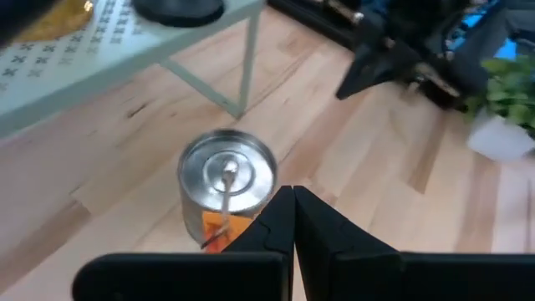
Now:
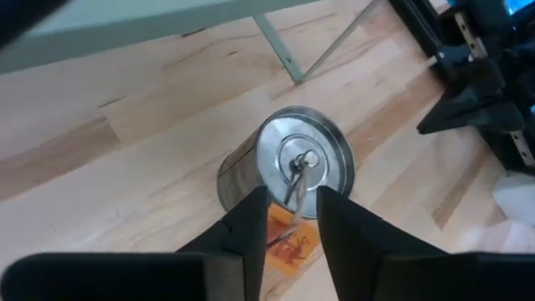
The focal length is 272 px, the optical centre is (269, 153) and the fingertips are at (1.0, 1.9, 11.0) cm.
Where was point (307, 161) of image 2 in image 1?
[227, 169]
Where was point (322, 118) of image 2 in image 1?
[228, 131]
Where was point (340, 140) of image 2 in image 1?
[251, 139]
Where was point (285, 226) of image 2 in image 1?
[219, 225]
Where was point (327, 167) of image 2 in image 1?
[250, 166]
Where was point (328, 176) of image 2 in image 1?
[255, 173]
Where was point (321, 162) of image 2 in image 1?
[242, 164]
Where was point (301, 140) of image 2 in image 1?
[220, 155]
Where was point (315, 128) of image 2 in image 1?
[229, 141]
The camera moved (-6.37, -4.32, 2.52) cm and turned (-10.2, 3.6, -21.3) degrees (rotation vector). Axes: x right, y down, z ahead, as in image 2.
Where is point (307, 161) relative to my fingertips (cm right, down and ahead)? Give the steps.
Same point in image 1: (227, 169)
Lens distortion: small
With the camera's turn undone = (227, 169) rotated by (10.2, -3.6, 21.3) degrees = (215, 101)
Disparity in x = 215 - 307 = -92 px
Pixels from centre = 215 - 269 = -54 px
Depth = (focal length * move right - pixels from centre * move ahead) / disparity = (272 * (-6.37) - (-54) * 2.52) / (-92) = (-1732.64 - (-136.08)) / (-92) = -1596.56 / (-92) = 17.4 cm
Right of the camera = (x - centre x) * depth / focal length = (307 - 269) * 17.4 / 272 = 2.4 cm
Down from the camera = (y - centre y) * depth / focal length = (161 - 153) * 17.4 / 272 = 0.5 cm
Offset = (right, down, depth) - fingertips = (2.4, 0.5, 17.4) - (1.0, 1.9, 11.0) = (1.4, -1.4, 6.4) cm
Between the fingers? no
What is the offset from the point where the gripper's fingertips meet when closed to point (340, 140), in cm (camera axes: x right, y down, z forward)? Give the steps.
Same point in image 1: (251, 139)
Lens distortion: small
With the camera's turn undone = (251, 139) rotated by (10.2, -3.6, 21.3) degrees = (249, 81)
Disparity in x = 249 - 340 = -91 px
Pixels from centre = 249 - 269 = -20 px
Depth = (focal length * move right - pixels from centre * move ahead) / disparity = (272 * (-6.37) - (-20) * 2.52) / (-91) = (-1732.64 - (-50.4)) / (-91) = -1682.24 / (-91) = 18.5 cm
Right of the camera = (x - centre x) * depth / focal length = (340 - 269) * 18.5 / 272 = 4.8 cm
Down from the camera = (y - centre y) * depth / focal length = (140 - 153) * 18.5 / 272 = -0.9 cm
Offset = (right, down, depth) - fingertips = (4.8, -0.9, 18.5) - (1.0, 1.9, 11.0) = (3.8, -2.8, 7.5) cm
Between the fingers? no
